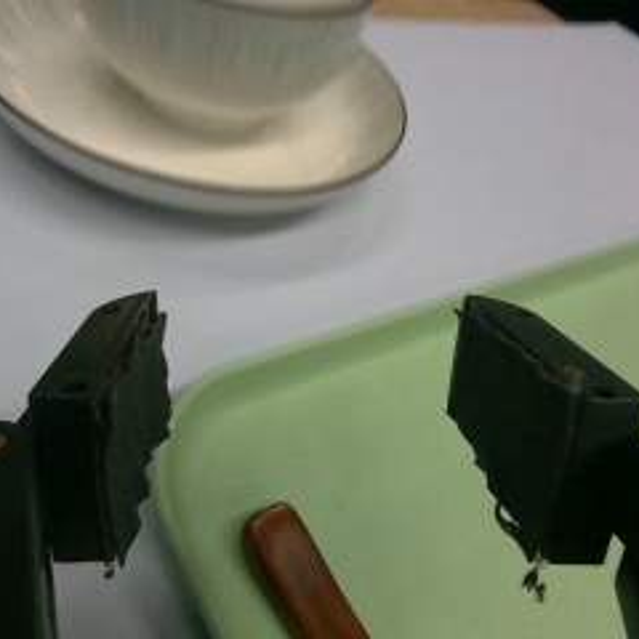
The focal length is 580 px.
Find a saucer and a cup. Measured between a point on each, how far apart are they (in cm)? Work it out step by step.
Saucer: pixel (272, 169), depth ≈ 23.8 cm
Cup: pixel (222, 59), depth ≈ 19.2 cm
Difference in the image plane ≈ 3.0 cm
Depth difference = 23.8 - 19.2 = 4.6 cm
Straight-line distance = sqrt(difference in the image plane^2 + depth difference^2) = sqrt(3.0^2 + 4.6^2) = 5.5 cm
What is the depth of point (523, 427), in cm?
8.1
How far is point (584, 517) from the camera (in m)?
0.074
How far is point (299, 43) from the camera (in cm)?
19.2
